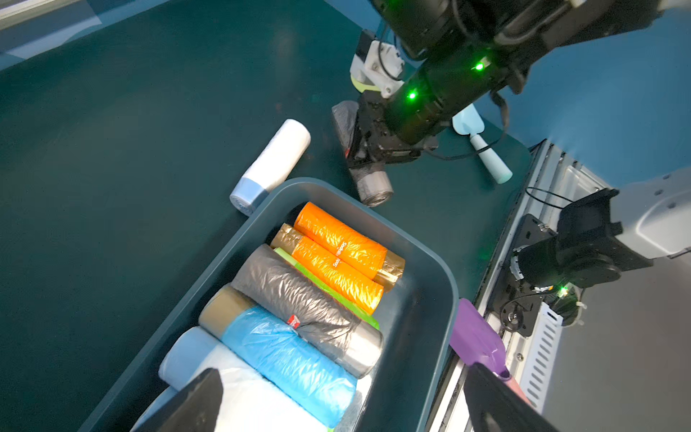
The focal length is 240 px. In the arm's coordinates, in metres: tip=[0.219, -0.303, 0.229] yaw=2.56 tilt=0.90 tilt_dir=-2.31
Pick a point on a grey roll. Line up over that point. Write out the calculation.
Grey roll: at (375, 187)
Spot straight below the gripper: (311, 357)
Error right in the image ≈ 0.079 m
Error up in the image ≈ 0.192 m
Image right, in the arm's axes = (cos(yaw), sin(yaw)) = (cos(2.56), sin(2.56)) = (-0.836, 0.549)
Image up, in the arm's axes = (-sin(yaw), cos(yaw)) = (-0.549, -0.836)
Move = error right * image right + error up * image up = 0.079 * (-0.836, 0.549) + 0.192 * (-0.549, -0.836) = (-0.171, -0.117) m
Target = tip + move = (0.219, -0.303) + (-0.171, -0.117) = (0.048, -0.420) m
Length of the move = sqrt((-0.171)^2 + (-0.117)^2) = 0.207 m
Lined up to begin with (within 0.02 m)? 0.207 >= 0.02, so no
